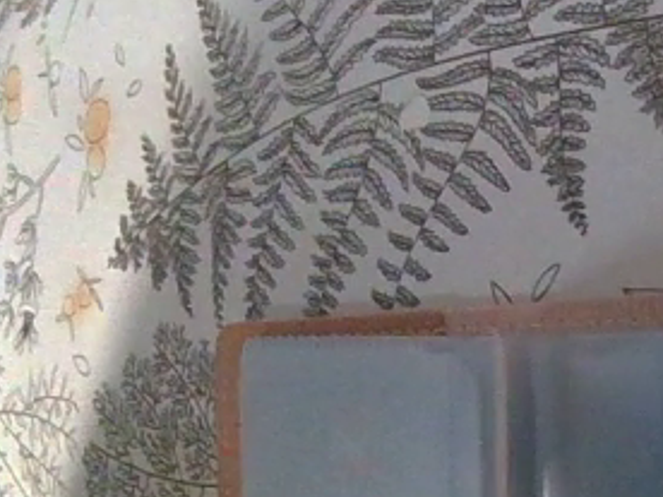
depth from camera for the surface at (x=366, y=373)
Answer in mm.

about 145 mm

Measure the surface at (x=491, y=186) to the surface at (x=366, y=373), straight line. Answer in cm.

about 3 cm

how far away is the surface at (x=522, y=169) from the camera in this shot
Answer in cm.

about 14 cm

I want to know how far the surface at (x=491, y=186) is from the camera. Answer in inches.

about 6 in

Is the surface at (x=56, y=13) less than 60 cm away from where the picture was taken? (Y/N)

Y

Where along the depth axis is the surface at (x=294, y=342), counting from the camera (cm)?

about 16 cm

